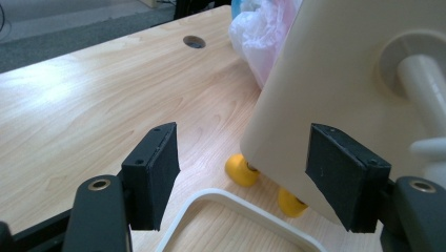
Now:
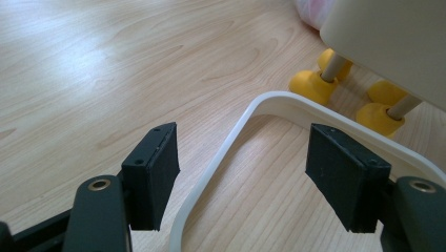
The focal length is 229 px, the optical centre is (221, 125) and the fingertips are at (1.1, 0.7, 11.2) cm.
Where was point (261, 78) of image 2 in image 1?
[201, 160]
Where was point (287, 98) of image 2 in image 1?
[216, 194]
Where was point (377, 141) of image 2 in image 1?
[282, 229]
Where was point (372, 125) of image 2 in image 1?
[287, 207]
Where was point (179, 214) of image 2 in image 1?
out of view
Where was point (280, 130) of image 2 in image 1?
[213, 215]
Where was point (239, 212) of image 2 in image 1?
out of view
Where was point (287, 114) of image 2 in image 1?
[219, 200]
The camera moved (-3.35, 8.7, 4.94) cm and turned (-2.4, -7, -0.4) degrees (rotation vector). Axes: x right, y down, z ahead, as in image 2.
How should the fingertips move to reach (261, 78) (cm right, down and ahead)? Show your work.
Match in image 1: (201, 160)
Lens distortion: small
Corrected for the turn = (201, 160) rotated by (2.4, 7, 0.4) degrees = (229, 150)
Shift in y = 150 - 78 = 72 px
Pixels from centre = 150 - 125 = 25 px
Depth = (focal length * move down - pixels from centre * move ahead) / shift = (229 * 8.7 - 25 * 4.94) / 72 = (1992.3 - 123.5) / 72 = 1868.8 / 72 = 26.0 cm
Right of the camera = (x - centre x) * depth / focal length = (261 - 221) * 26.0 / 229 = 4.5 cm
Down from the camera = (y - centre y) * depth / focal length = (78 - 125) * 26.0 / 229 = -5.3 cm
Offset = (right, down, depth) - fingertips = (4.5, -5.3, 26.0) - (1.1, 0.7, 11.2) = (3.4, -6.0, 14.8) cm
Between the fingers? no
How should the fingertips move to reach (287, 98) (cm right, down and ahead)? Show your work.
Match in image 1: (216, 194)
Lens distortion: small
Corrected for the turn = (216, 194) rotated by (2.4, 7, 0.4) degrees = (244, 184)
Shift in y = 184 - 98 = 86 px
Pixels from centre = 184 - 125 = 59 px
Depth = (focal length * move down - pixels from centre * move ahead) / shift = (229 * 8.7 - 59 * 4.94) / 86 = (1992.3 - 291.46) / 86 = 1700.84 / 86 = 19.8 cm
Right of the camera = (x - centre x) * depth / focal length = (287 - 221) * 19.8 / 229 = 5.7 cm
Down from the camera = (y - centre y) * depth / focal length = (98 - 125) * 19.8 / 229 = -2.3 cm
Offset = (right, down, depth) - fingertips = (5.7, -2.3, 19.8) - (1.1, 0.7, 11.2) = (4.6, -3.0, 8.6) cm
Between the fingers? no
